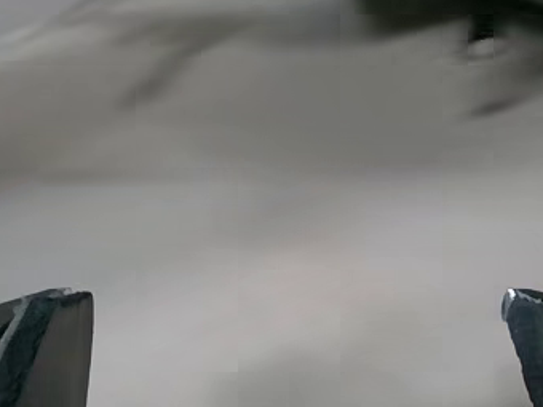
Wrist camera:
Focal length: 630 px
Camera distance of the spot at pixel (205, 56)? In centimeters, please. 24.2
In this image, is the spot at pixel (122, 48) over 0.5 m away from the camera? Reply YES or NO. NO
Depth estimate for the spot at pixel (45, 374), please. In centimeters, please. 6.9
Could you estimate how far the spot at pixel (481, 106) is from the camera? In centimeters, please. 20.0
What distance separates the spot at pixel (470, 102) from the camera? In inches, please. 8.0
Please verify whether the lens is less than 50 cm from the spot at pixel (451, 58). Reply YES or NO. YES
